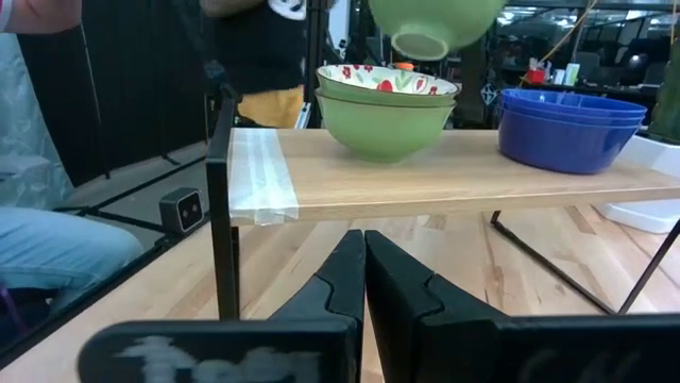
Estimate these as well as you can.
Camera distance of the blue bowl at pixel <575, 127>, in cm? Approx. 28.5 centimeters.
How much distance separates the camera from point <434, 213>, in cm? Approx. 24.2 centimeters.
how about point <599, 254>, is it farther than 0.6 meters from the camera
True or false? False.
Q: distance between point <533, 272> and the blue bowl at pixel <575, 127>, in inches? Approx. 8.0 inches.
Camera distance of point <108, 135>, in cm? Approx. 232.6 centimeters.
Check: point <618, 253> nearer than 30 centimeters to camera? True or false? False.
